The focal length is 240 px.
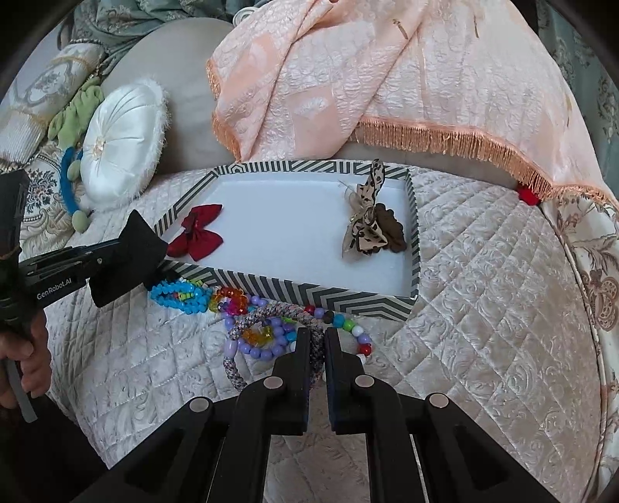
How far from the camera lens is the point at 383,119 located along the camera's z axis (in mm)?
328

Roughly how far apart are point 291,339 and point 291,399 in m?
0.12

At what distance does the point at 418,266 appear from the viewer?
0.18 metres

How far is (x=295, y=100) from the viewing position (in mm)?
356

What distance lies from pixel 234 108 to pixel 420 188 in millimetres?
381

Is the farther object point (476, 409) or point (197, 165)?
point (197, 165)

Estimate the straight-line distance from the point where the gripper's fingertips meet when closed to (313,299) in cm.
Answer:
7.1

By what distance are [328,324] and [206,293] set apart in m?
0.12

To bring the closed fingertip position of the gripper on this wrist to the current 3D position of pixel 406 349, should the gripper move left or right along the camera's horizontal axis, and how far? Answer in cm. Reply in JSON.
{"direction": "right", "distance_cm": 7.5}

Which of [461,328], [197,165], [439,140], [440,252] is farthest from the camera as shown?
[197,165]

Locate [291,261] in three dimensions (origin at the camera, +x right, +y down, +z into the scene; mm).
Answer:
(-21, -14, 248)

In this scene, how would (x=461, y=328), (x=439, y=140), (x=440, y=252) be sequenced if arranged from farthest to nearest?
(x=439, y=140)
(x=440, y=252)
(x=461, y=328)

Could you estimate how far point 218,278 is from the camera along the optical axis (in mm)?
214

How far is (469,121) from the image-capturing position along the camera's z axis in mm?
271

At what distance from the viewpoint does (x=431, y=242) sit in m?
0.25

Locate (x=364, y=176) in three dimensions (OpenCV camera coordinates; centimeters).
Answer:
(7.8, -14.4, 32.5)

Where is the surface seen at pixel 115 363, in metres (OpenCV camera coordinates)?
(-0.212, 0.096, 0.179)

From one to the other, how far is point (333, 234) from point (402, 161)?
0.25 metres

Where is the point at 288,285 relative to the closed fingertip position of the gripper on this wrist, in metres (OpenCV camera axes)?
(-0.019, -0.028, 0.061)

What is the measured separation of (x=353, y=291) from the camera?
0.17 m

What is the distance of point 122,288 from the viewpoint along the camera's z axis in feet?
0.61

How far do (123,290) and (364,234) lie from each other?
24.5 centimetres

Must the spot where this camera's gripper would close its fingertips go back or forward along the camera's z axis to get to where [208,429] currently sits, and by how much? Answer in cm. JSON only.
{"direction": "back", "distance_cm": 7.5}

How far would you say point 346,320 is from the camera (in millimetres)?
193

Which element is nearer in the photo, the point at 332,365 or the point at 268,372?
the point at 332,365

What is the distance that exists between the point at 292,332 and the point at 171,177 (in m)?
0.57

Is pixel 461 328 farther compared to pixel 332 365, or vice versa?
pixel 461 328
